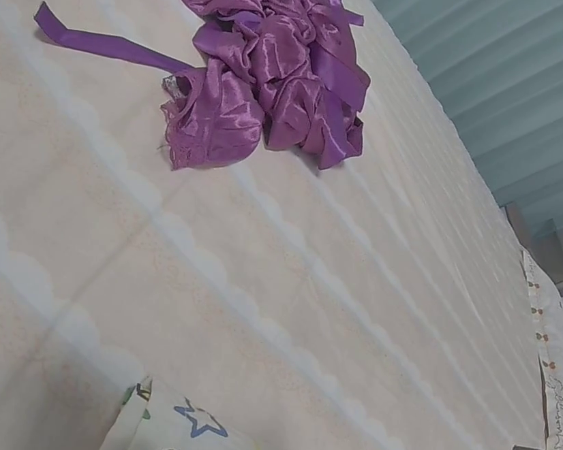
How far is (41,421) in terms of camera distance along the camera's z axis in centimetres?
11.2

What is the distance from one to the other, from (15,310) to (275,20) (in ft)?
0.84

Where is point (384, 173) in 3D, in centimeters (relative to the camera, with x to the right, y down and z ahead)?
(13.1, -6.9, 44.4)

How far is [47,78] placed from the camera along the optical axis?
17.8 centimetres

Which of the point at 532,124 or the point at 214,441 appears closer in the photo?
the point at 214,441

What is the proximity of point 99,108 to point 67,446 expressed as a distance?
17.2 centimetres

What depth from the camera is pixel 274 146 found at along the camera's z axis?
28.8 cm

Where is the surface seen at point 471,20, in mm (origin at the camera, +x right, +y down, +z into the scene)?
(663, -792, 1119)

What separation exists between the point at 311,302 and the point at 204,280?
0.09 meters

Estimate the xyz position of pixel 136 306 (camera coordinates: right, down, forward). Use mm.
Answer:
(-70, 37, 163)

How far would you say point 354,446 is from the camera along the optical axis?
0.21 m

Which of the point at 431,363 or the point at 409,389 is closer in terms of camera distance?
the point at 409,389

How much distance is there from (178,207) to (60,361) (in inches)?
4.14

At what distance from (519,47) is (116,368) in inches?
60.58

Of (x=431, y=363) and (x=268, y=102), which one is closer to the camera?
(x=268, y=102)

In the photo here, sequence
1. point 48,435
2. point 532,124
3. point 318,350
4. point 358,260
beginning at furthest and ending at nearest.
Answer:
point 532,124 → point 358,260 → point 318,350 → point 48,435

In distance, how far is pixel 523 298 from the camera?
0.86 m

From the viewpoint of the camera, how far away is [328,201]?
1.052 feet

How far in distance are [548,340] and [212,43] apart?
3.445ft

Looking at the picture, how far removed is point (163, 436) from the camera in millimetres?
126

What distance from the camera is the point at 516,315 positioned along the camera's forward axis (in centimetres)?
72.1

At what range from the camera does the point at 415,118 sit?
719mm

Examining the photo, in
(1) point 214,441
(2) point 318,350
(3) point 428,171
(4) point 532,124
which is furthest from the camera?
(4) point 532,124
